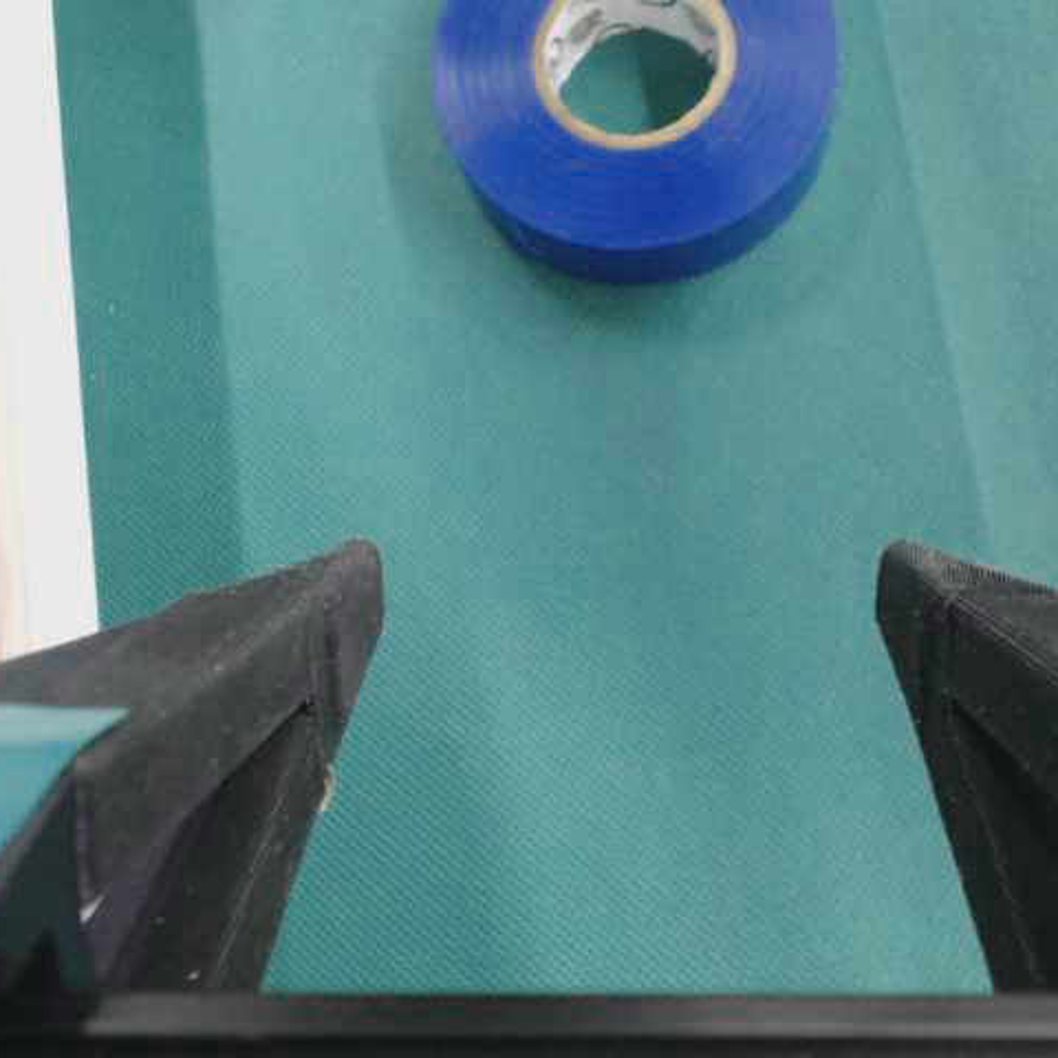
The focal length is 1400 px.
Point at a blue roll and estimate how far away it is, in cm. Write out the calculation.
Position in the image: (666, 203)
Endpoints: (450, 141), (825, 141)
Apparent size = 825 - 450 = 375 px
Physical size: about 6.6 cm
Distance from the camera = focal length * physical size / apparent size = 1400 * 6.6 / 375 = 24.6 cm
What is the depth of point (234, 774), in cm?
14.0
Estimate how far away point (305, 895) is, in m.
0.238
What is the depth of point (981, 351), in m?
0.251
